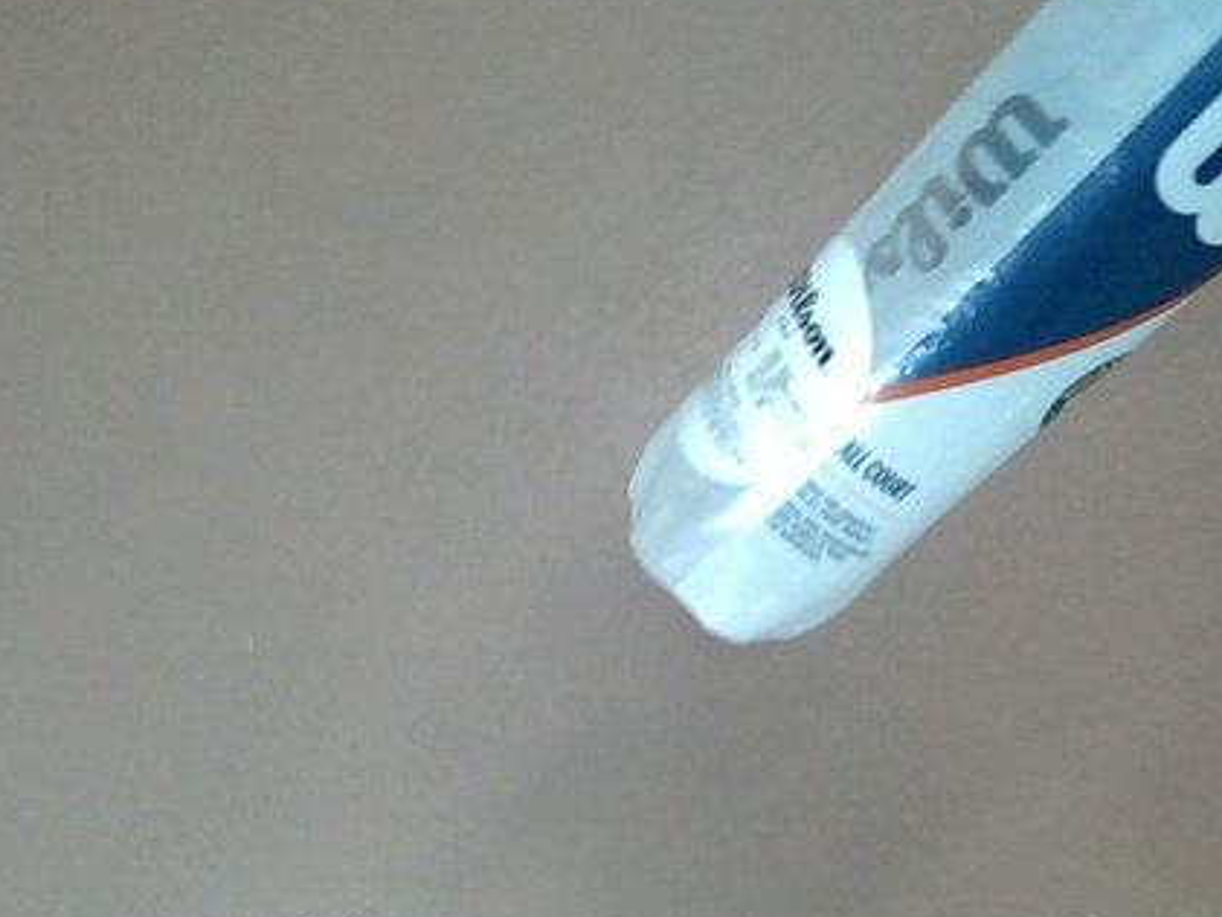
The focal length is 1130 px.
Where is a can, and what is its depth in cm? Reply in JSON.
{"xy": [1023, 271], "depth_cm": 24.6}
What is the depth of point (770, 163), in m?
0.33
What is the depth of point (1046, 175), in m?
0.24
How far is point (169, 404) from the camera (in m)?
0.42
